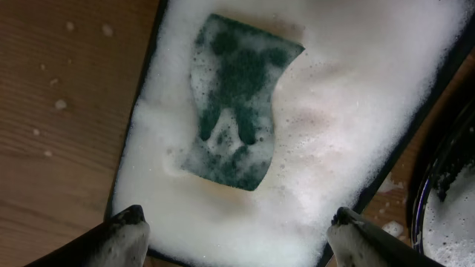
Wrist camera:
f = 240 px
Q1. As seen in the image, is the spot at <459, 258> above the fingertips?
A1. No.

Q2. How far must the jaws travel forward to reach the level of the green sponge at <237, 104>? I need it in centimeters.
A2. ~10.6cm.

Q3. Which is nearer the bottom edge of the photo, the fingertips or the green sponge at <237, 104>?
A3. The fingertips.

